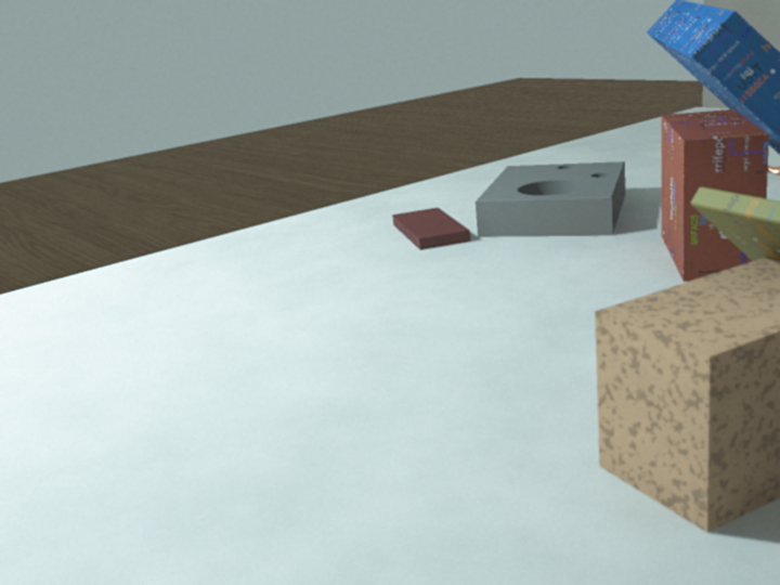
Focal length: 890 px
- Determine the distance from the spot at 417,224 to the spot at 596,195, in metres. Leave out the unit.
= 0.11
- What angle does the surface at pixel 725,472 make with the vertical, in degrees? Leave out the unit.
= 0
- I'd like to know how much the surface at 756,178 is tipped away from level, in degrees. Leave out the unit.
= 90
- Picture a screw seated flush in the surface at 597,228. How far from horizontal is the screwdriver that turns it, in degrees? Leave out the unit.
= 0
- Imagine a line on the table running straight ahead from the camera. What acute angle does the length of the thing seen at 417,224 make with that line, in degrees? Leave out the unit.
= 12
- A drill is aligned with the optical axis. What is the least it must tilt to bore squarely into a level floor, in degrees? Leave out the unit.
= 71
